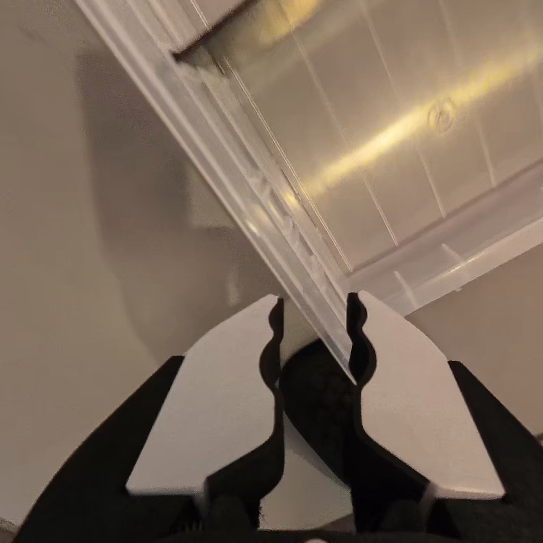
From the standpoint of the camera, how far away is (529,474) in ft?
0.175

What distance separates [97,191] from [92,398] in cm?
16.0

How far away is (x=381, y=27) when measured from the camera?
0.609ft

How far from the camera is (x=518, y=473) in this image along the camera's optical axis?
0.054m

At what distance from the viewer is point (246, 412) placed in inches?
2.95

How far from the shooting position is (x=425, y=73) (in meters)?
0.190

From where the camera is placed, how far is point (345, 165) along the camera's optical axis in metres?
0.209

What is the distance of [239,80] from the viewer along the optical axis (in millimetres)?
199

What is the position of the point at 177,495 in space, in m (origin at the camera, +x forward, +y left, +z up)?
(0.059, 0.016, -0.041)

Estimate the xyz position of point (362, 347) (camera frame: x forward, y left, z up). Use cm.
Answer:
(9.5, -2.7, -2.3)

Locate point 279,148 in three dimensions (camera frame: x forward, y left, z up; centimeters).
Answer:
(20.9, -0.8, 6.6)

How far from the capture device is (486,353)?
249mm

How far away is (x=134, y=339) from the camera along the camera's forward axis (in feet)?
0.846

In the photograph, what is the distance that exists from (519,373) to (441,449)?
268 millimetres
